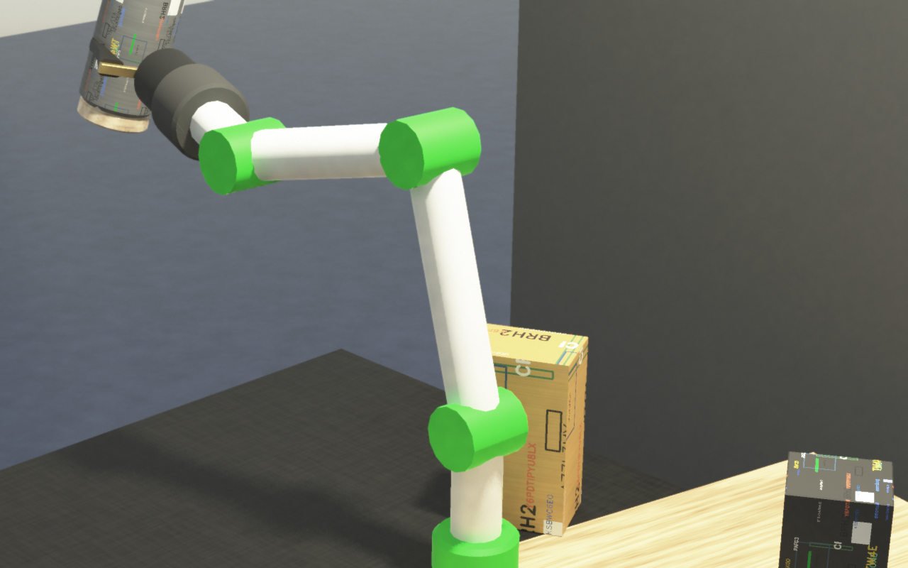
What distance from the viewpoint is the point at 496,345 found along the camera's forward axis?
1539 millimetres

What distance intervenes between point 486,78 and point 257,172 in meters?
4.164

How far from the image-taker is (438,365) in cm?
352.3

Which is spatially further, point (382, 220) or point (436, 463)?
point (382, 220)

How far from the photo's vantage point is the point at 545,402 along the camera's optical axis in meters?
1.520

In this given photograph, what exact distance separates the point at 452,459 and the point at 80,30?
4957 millimetres

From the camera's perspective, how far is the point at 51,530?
5.102 ft

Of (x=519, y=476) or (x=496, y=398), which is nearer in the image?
(x=496, y=398)

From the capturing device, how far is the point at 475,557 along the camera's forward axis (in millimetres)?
1460

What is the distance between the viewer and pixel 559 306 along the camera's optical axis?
208.9 cm

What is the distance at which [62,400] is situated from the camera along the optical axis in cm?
334.4

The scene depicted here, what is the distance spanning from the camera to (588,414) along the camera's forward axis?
209.8 centimetres

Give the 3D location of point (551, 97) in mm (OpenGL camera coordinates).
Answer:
(106, 203, -2021)

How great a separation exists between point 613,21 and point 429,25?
4405mm

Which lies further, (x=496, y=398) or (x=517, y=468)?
(x=517, y=468)

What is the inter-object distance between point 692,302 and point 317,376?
1.327 feet

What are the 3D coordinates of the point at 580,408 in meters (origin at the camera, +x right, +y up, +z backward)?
(0.107, -0.105, -1.566)
